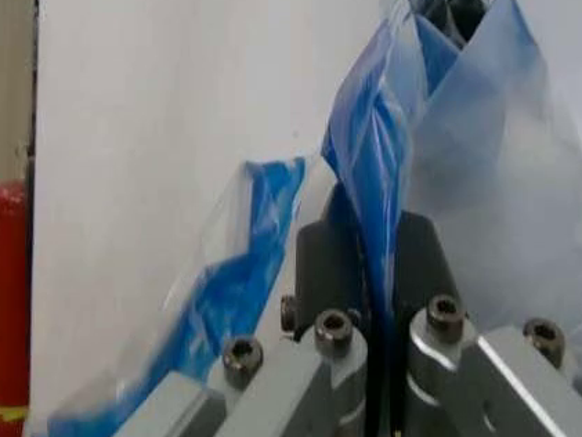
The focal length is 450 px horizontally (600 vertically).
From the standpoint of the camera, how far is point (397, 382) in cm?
10.1

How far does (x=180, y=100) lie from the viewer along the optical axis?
475 millimetres

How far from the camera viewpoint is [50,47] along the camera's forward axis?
2.523ft

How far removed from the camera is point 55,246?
75.0cm

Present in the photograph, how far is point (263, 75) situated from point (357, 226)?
0.916 feet

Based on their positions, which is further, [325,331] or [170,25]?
[170,25]

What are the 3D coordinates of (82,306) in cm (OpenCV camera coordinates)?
(-30.5, 9.6, 66.9)

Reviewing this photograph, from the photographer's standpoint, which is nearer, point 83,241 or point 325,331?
point 325,331

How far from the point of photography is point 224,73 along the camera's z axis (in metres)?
0.420

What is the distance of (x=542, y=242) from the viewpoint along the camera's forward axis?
20.5 cm

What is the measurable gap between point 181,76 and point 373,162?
15.34 inches

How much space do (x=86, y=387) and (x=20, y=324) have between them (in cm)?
32.7

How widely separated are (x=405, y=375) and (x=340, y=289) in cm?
2.0

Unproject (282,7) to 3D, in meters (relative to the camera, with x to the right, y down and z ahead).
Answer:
(-0.006, -0.130, 0.364)

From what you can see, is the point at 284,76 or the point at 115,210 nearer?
the point at 284,76

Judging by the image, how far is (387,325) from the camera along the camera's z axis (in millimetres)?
102

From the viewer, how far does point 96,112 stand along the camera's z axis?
631 mm

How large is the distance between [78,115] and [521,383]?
2.348 feet

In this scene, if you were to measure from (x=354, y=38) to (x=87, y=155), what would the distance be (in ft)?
1.572

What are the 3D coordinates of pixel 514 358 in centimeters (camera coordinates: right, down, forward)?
(3.9, 1.8, 7.6)

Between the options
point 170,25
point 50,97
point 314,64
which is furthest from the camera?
point 50,97

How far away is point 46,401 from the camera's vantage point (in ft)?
2.616

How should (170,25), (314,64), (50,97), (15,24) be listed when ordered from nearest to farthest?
(314,64), (170,25), (50,97), (15,24)
